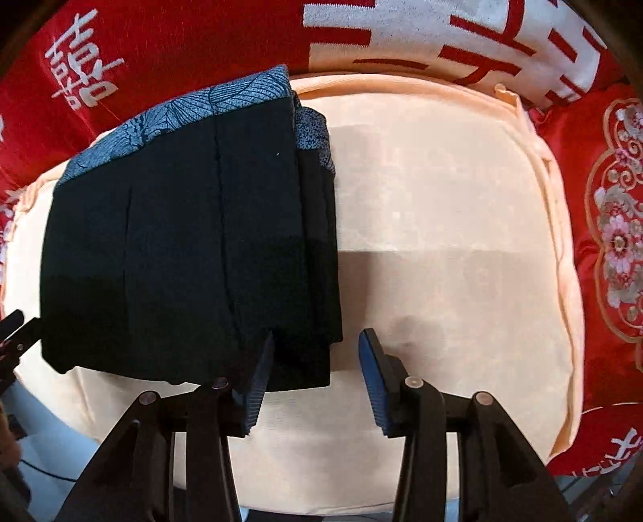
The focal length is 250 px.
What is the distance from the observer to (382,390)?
0.249 ft

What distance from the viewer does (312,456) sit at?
0.502 feet

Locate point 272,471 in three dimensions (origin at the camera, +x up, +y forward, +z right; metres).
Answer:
(-0.164, 0.153, -0.036)

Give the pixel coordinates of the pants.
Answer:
(181, 249)

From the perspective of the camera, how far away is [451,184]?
163 millimetres

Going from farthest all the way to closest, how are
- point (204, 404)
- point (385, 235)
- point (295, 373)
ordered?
point (385, 235), point (295, 373), point (204, 404)

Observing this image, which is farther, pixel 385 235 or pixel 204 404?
pixel 385 235

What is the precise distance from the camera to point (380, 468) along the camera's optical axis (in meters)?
0.148

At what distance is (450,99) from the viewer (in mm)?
159

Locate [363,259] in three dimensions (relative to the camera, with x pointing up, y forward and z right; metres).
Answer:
(0.009, 0.164, 0.032)

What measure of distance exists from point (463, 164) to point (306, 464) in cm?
27.4

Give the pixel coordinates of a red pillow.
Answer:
(615, 240)

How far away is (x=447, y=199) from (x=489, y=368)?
0.136 meters

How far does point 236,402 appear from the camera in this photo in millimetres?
71

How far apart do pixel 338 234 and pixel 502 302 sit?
140 mm

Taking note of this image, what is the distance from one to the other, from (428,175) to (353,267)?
9.4 centimetres

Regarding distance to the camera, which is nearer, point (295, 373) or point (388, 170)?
point (295, 373)

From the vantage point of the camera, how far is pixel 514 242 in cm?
15.5

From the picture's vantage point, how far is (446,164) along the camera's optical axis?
0.164 metres
